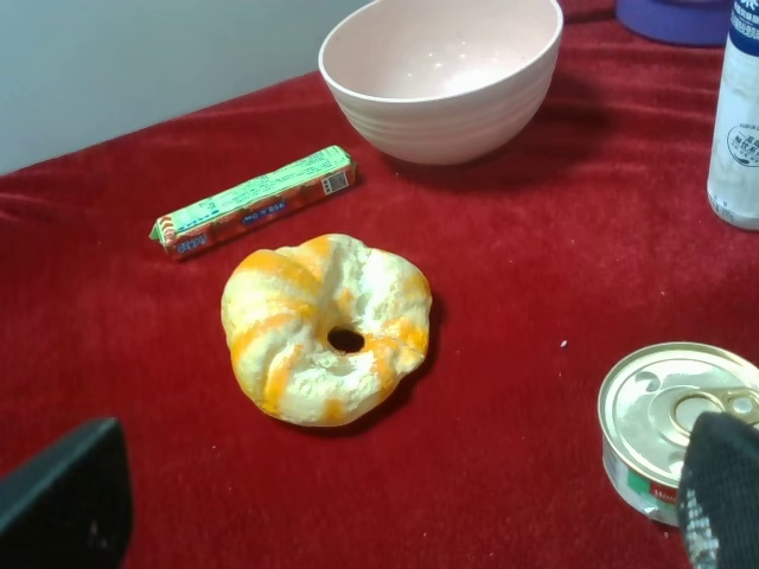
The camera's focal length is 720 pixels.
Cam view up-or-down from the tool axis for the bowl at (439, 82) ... up
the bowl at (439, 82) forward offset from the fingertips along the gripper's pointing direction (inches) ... 16.7
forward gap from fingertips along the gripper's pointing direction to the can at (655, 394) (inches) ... 5.4
